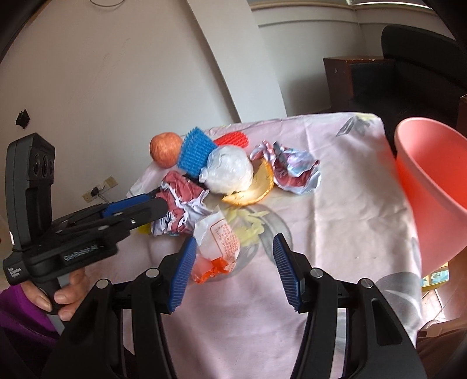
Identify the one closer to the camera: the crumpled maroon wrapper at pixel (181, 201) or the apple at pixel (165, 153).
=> the crumpled maroon wrapper
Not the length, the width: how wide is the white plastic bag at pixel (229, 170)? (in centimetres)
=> 6 centimetres
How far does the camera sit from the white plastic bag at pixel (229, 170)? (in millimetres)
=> 205 millimetres
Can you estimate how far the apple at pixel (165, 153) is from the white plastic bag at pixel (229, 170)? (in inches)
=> 8 inches
